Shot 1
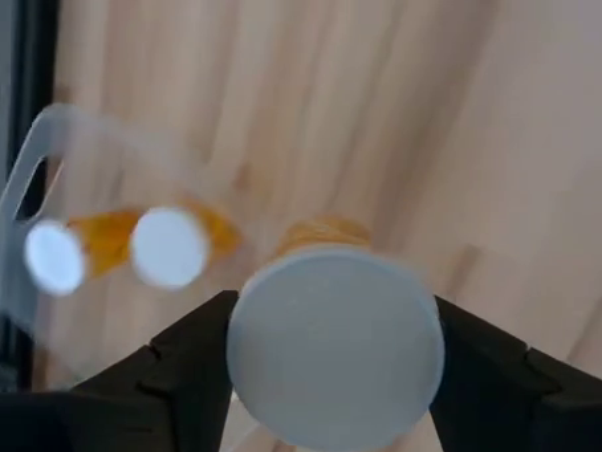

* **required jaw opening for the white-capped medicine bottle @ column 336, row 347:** 1.7 inches.
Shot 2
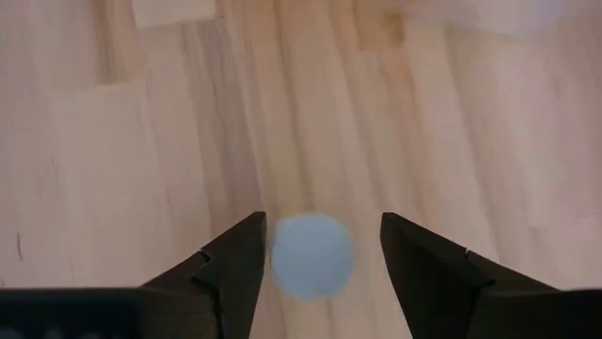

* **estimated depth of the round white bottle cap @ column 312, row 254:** 3.7 inches.
